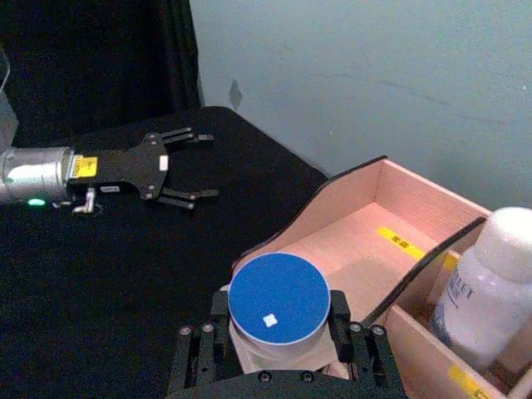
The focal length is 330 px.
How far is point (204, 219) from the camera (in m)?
0.48
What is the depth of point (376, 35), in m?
0.39
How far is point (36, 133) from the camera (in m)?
0.76
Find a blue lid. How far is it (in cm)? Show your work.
Position in the image: (279, 295)
Opposite edges: (229, 298), (329, 298)
Size in the image = 329 - 229 = 100 px
Actual size ≈ 4.5 cm
Distance from the camera = focal length · actual size / size in the image = 330 · 4.5 / 100 = 14.8 cm
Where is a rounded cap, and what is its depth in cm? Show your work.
Position in the image: (503, 247)
Opposite edges: (502, 209), (502, 277)
Size in the image = 277 - 209 = 68 px
Actual size ≈ 3.7 cm
Distance from the camera = focal length · actual size / size in the image = 330 · 3.7 / 68 = 18.0 cm
